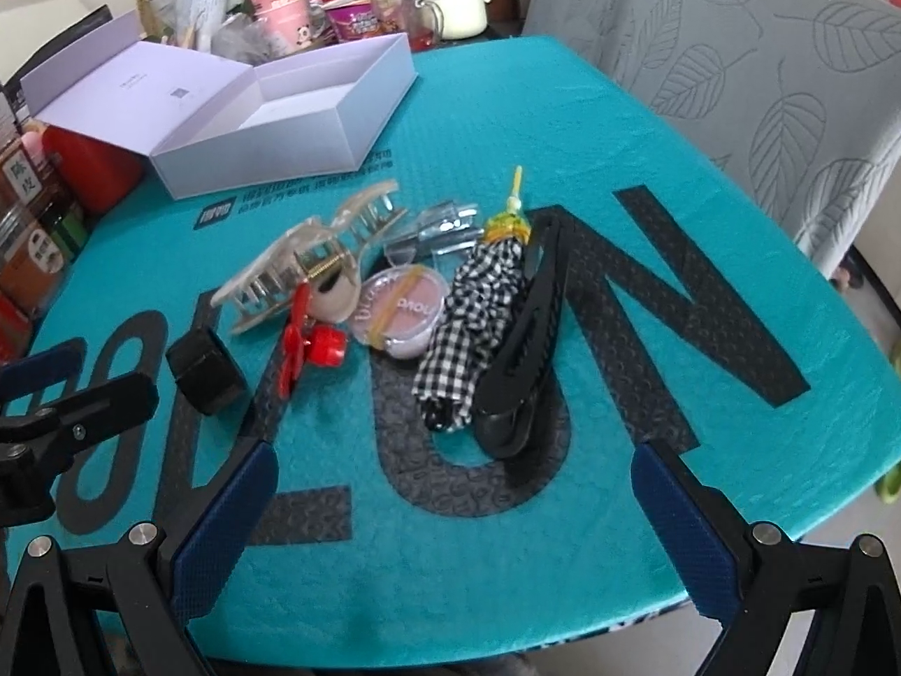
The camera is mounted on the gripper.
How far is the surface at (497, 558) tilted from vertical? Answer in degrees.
90
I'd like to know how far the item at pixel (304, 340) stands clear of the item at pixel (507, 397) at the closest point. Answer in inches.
2.8
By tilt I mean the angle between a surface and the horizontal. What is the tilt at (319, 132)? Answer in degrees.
90
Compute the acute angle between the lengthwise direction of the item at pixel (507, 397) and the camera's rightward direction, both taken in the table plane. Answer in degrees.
70
